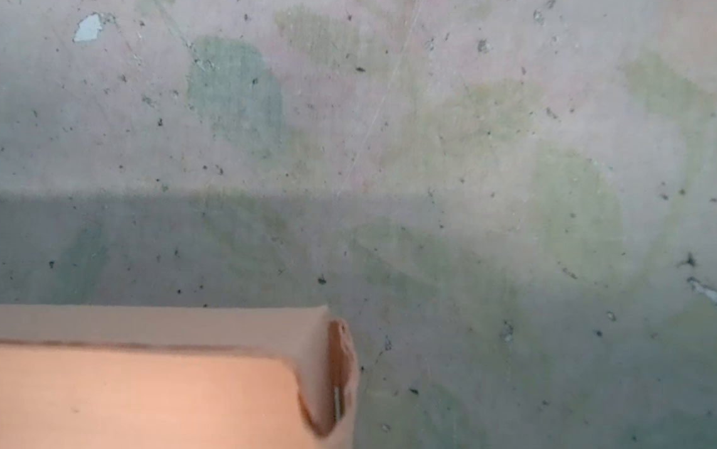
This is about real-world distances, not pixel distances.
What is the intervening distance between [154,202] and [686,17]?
0.614 feet

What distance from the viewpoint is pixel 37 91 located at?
164 mm

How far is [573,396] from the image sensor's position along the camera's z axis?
12.8cm

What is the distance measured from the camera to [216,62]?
162mm

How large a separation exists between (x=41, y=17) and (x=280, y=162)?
0.115m

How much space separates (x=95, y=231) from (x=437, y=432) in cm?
13.5

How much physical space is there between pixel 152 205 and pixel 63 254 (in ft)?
0.122

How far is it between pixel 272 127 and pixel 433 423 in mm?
107

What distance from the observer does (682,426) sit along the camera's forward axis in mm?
124

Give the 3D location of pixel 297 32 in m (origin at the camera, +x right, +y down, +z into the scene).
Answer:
(-0.023, -0.063, 0.162)

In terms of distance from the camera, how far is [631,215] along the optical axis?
0.140 m

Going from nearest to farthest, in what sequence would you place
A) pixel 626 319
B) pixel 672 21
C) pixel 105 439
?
pixel 105 439 → pixel 626 319 → pixel 672 21

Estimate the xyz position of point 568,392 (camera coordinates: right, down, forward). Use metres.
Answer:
(0.063, 0.048, 0.128)

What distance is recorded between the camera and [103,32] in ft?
0.550

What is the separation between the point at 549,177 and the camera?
144mm

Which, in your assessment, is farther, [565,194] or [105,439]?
[565,194]

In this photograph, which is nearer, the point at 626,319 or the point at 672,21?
the point at 626,319

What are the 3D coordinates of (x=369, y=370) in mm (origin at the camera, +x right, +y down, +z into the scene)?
(3, 44, 132)

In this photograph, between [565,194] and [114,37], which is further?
[114,37]

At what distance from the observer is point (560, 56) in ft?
0.505

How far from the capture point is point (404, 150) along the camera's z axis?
0.149 m

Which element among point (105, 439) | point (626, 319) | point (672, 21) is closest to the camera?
point (105, 439)

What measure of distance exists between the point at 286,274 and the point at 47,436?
0.272 feet
